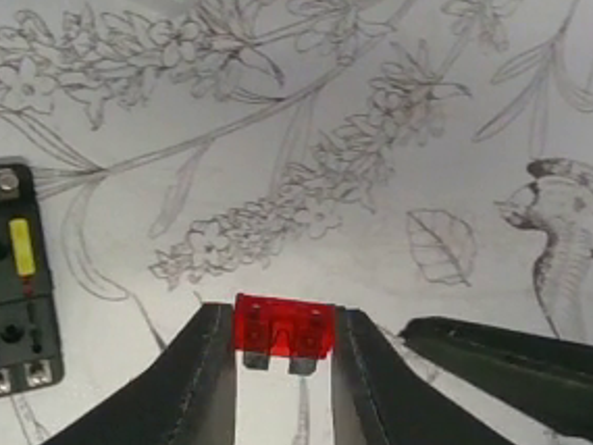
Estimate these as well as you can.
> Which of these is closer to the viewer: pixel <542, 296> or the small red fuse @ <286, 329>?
The small red fuse @ <286, 329>
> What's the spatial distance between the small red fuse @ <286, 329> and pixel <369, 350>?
3.0 centimetres
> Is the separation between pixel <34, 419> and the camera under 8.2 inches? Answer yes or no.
No
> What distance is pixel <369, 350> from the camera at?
11.8 centimetres
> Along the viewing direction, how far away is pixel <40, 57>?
30.4 centimetres
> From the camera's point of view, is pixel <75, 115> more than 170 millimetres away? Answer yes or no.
Yes
